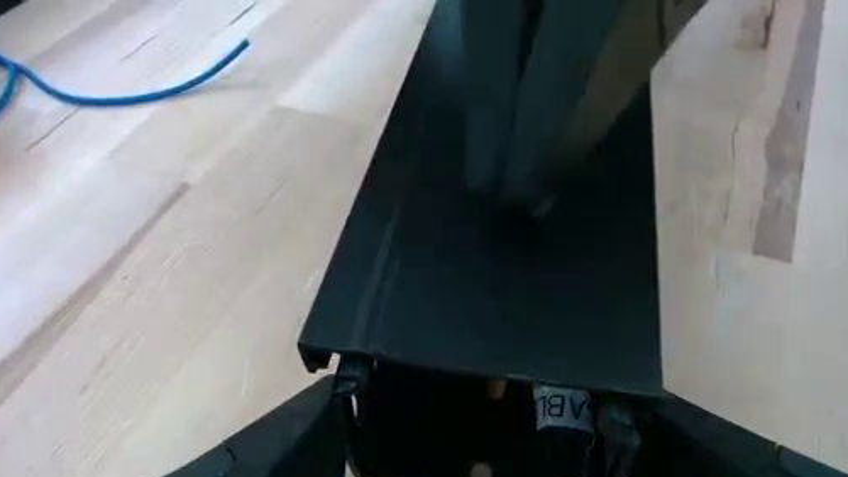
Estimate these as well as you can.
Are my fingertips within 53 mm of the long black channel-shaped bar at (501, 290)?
Yes.
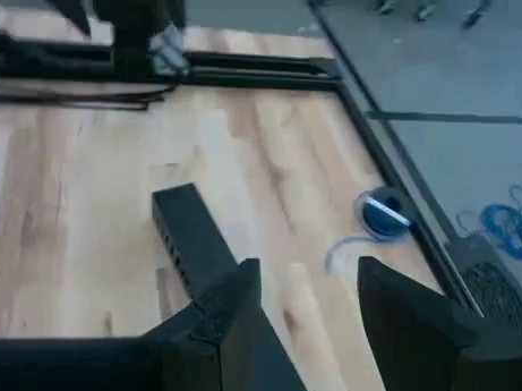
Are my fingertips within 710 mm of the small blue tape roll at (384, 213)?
Yes.
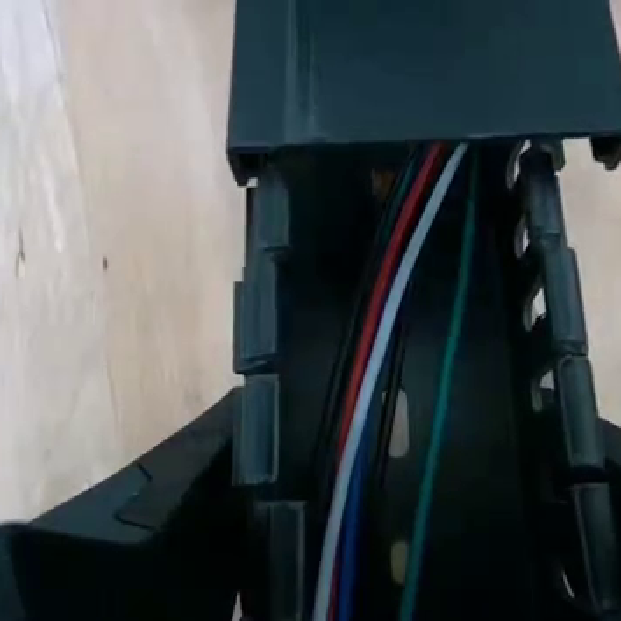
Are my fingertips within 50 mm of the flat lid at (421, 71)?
No.
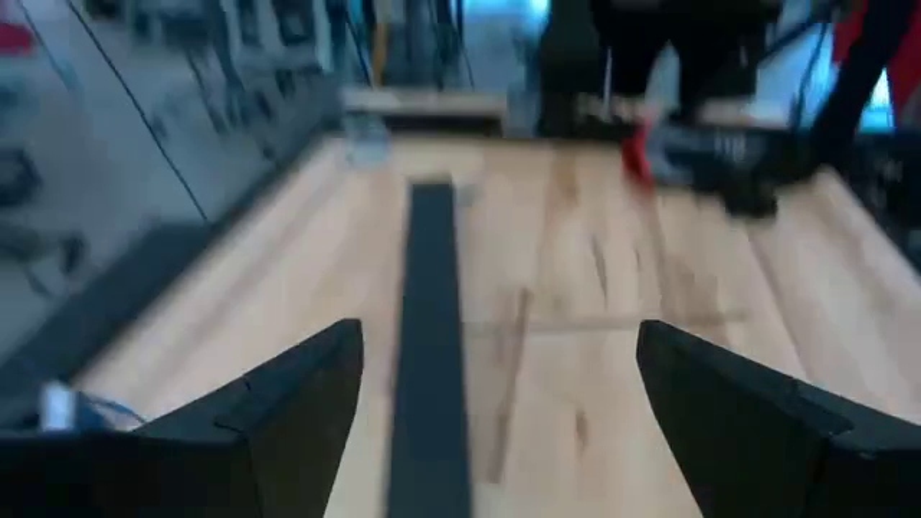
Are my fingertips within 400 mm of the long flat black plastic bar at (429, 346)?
Yes.
